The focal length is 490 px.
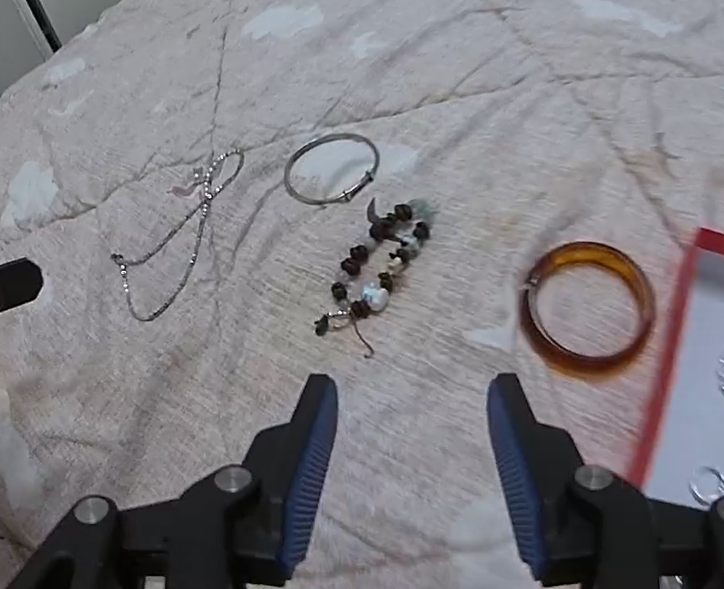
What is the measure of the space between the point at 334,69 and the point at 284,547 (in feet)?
1.306

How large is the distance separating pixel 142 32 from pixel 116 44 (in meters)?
0.042

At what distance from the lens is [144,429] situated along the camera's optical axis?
0.265m

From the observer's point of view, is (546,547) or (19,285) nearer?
(546,547)

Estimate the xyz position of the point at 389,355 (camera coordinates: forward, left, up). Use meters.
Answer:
(0.251, -0.014, -0.031)

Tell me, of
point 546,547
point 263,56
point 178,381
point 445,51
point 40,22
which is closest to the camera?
point 546,547

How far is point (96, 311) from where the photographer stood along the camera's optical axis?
315mm

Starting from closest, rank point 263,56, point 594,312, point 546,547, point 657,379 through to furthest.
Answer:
point 546,547 → point 657,379 → point 594,312 → point 263,56

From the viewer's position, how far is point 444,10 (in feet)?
1.388

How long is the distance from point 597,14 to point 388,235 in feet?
1.127

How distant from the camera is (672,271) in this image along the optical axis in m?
0.237

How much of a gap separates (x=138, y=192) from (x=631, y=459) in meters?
0.380

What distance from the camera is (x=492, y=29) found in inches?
15.44

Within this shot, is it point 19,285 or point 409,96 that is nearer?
point 19,285

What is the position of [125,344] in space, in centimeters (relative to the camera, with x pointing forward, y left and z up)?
(29.6, 15.8, -3.5)

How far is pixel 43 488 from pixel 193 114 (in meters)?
0.330

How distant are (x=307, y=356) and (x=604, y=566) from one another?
216 millimetres

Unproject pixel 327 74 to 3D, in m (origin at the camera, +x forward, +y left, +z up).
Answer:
(0.390, 0.033, 0.189)

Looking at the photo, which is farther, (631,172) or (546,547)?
(631,172)

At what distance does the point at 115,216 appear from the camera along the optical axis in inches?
13.84

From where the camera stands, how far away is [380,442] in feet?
0.751

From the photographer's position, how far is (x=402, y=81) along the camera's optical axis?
14.38 inches

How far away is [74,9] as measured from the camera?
895 millimetres
